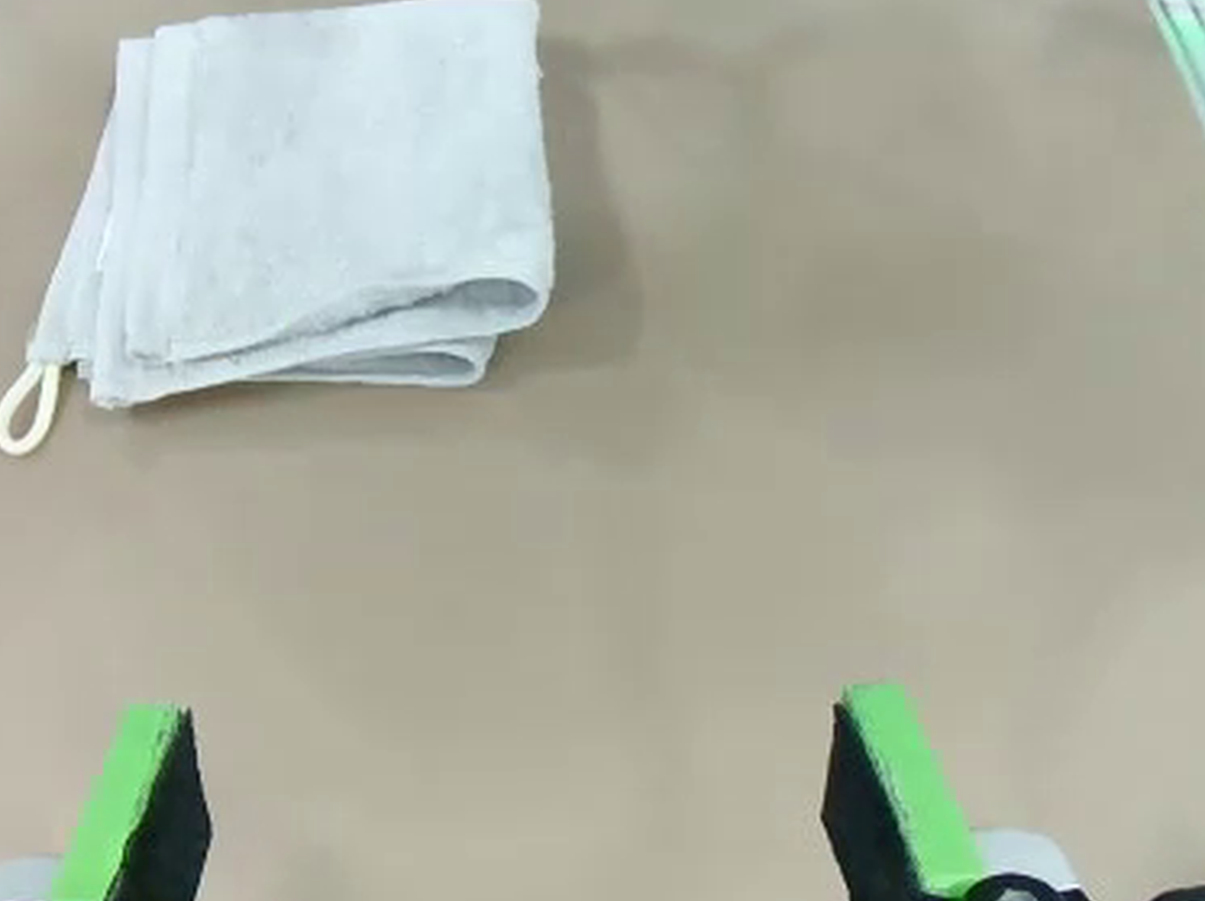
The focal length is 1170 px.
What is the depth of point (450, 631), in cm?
37.2
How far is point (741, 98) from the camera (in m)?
0.483
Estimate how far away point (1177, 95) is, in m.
0.492
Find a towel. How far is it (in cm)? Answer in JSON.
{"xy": [318, 201], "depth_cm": 45.3}
